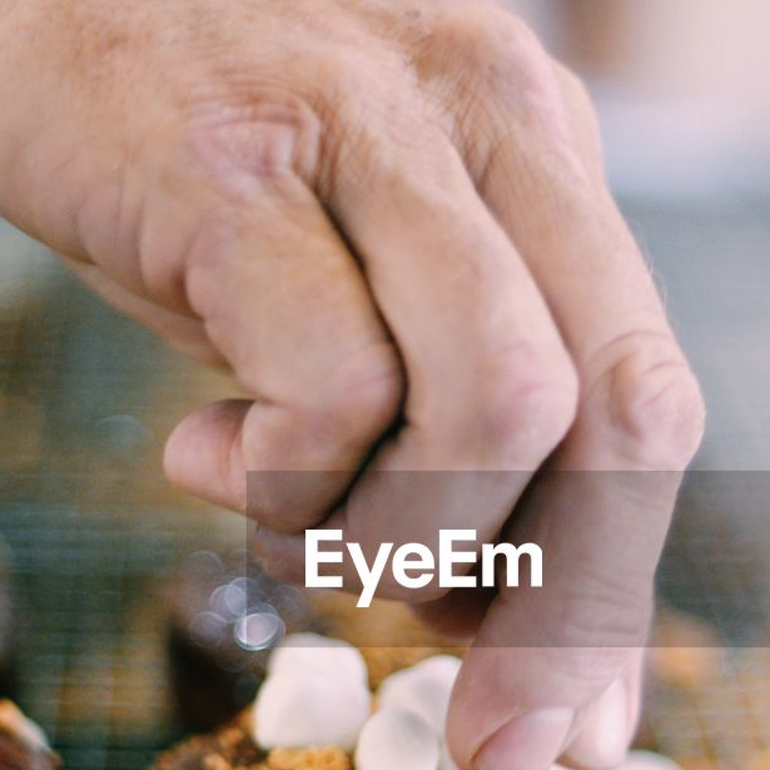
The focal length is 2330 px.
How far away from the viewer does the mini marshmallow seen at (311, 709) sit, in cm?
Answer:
34.4 cm
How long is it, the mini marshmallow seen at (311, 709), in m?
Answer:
0.017 m
